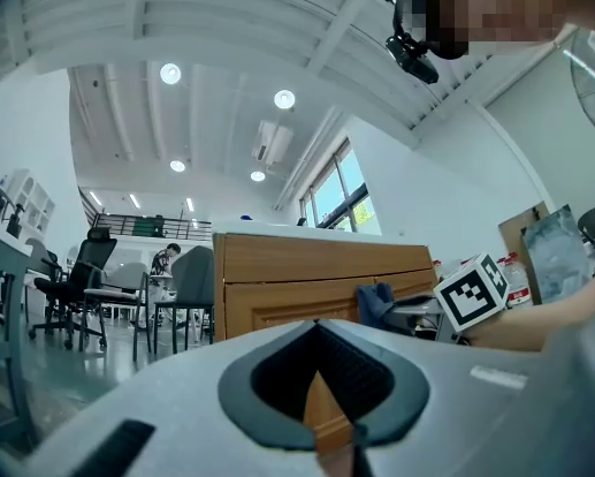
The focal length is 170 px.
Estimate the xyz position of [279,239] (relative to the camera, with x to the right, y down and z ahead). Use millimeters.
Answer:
(-30, 1, 281)

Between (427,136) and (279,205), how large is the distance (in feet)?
20.826

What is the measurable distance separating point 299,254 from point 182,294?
1169 mm

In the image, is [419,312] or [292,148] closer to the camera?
[419,312]

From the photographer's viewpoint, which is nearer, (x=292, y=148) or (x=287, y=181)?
(x=292, y=148)

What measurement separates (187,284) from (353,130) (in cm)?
450.0

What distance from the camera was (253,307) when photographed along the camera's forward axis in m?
0.227

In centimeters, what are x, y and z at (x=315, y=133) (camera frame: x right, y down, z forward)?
(50.1, -307.4, 456.3)

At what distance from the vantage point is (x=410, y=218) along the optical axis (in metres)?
2.428

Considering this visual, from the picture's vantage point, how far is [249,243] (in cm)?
25.7

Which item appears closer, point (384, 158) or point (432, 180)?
point (432, 180)

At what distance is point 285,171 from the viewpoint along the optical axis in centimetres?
656.5

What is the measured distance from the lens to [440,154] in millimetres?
1906

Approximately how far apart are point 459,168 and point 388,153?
139.5cm

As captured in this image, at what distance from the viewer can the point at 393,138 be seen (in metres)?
2.676

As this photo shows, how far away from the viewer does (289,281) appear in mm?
262

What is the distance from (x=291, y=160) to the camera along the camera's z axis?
246.24 inches

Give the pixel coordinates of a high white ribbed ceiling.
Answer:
[227,15]
